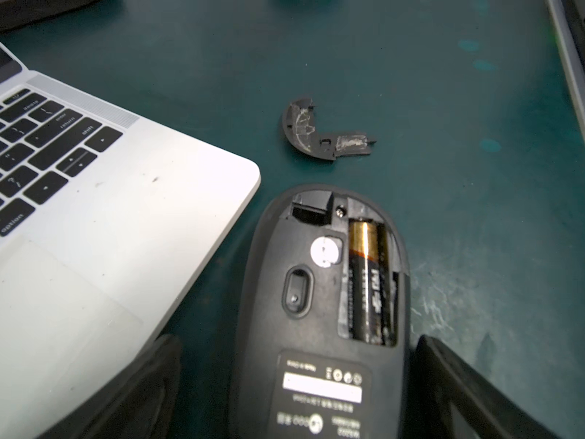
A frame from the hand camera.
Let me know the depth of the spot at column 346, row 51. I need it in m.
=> About 0.205 m.
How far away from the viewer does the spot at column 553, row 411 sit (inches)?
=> Close to 3.4 in.
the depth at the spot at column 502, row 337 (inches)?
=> Close to 3.8 in.
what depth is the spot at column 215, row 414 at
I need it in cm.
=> It's roughly 8.9 cm from the lens.
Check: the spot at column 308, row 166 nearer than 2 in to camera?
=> No.
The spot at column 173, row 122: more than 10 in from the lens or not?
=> No.
